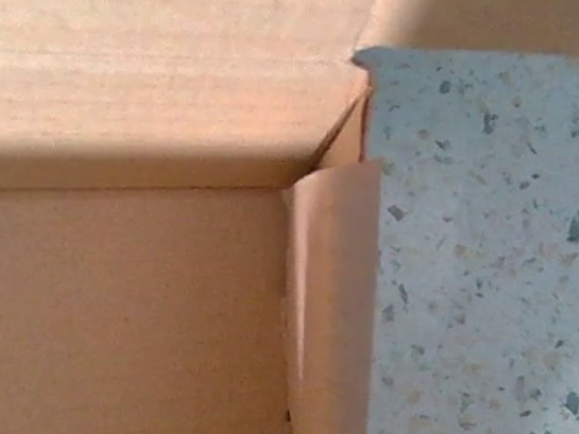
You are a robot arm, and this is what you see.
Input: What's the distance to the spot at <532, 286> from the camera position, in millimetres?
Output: Approximately 120 millimetres.
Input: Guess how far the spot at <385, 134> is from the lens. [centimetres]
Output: Looks like 11.5 centimetres.
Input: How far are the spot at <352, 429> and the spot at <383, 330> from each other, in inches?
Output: Approximately 1.8 inches.
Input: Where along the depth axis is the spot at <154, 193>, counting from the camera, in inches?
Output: About 4.1 inches from the camera.
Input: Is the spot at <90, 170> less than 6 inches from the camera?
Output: yep
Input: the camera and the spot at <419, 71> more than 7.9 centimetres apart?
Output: yep
